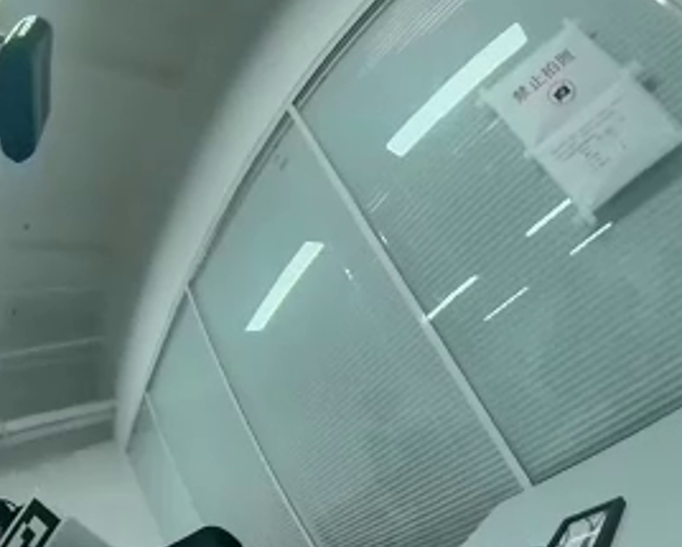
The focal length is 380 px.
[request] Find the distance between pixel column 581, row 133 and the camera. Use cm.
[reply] 83.5
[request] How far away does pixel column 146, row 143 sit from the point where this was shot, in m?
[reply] 2.491
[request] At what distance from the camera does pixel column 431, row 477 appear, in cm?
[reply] 106.8
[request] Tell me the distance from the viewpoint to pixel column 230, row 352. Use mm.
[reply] 1865
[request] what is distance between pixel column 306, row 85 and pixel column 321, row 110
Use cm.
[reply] 15.1
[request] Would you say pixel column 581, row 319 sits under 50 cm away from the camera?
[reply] Nope
